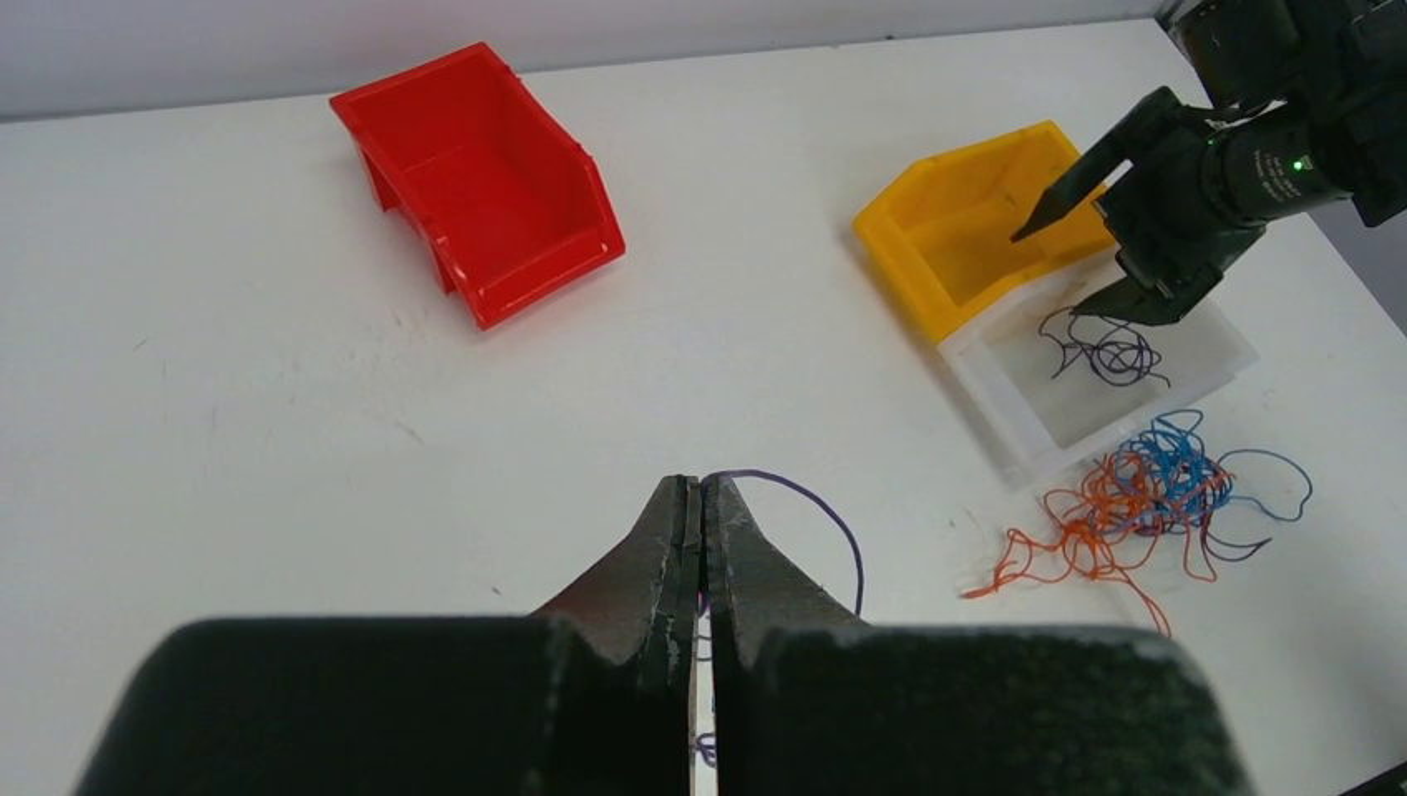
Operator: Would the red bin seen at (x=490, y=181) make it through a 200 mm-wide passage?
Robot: Yes.
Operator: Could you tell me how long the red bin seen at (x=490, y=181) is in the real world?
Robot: The longest visible dimension of the red bin seen at (x=490, y=181) is 182 mm.
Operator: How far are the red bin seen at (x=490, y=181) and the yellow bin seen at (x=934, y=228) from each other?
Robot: The 3D distance between the red bin seen at (x=490, y=181) and the yellow bin seen at (x=934, y=228) comes to 362 mm.
